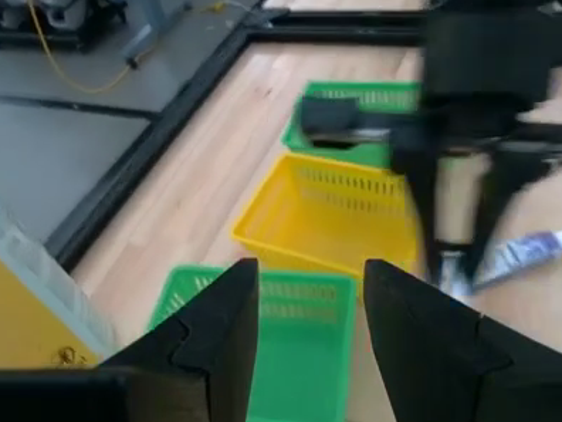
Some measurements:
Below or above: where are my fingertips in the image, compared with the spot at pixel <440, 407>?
Above.

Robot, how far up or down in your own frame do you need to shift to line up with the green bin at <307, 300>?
Down 14.2 cm.

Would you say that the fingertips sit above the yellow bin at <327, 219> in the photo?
No.

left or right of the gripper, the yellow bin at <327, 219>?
Right.

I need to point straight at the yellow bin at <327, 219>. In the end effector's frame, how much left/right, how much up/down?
Right 4.3 cm and down 11.6 cm.

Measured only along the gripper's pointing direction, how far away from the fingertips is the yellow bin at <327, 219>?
32.8 cm.

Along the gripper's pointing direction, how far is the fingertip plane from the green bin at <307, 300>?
22.1 cm.

